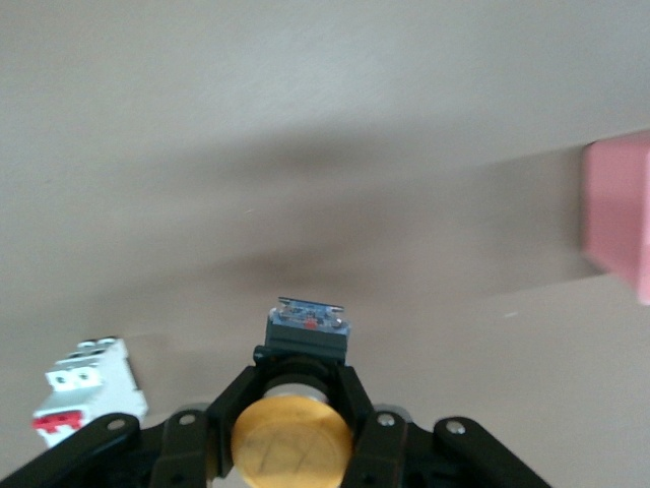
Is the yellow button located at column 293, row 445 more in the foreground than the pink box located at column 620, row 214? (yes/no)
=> yes
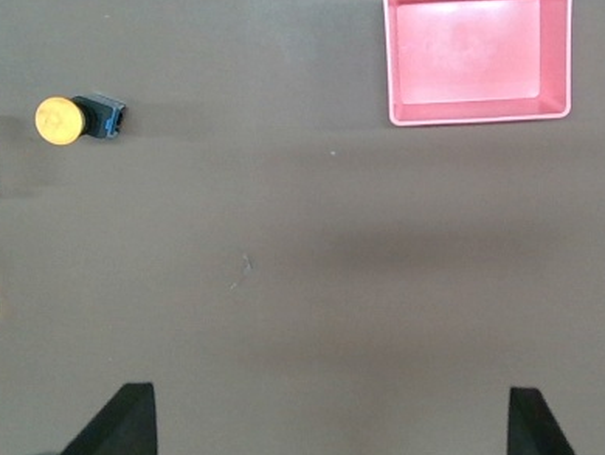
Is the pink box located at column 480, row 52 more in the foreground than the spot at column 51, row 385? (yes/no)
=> yes
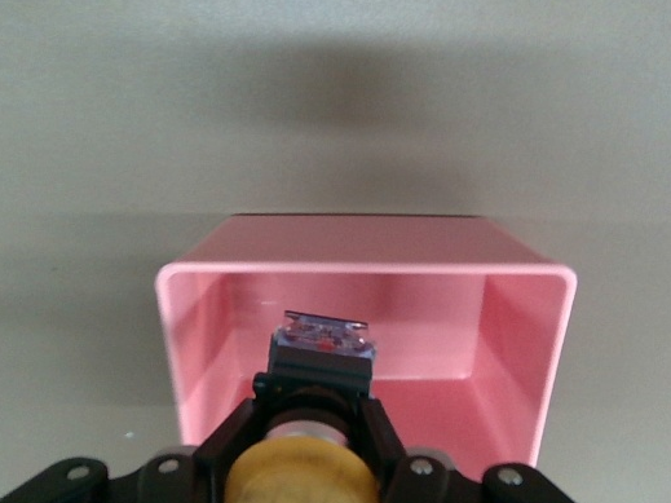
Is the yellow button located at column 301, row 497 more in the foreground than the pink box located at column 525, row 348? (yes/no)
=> yes
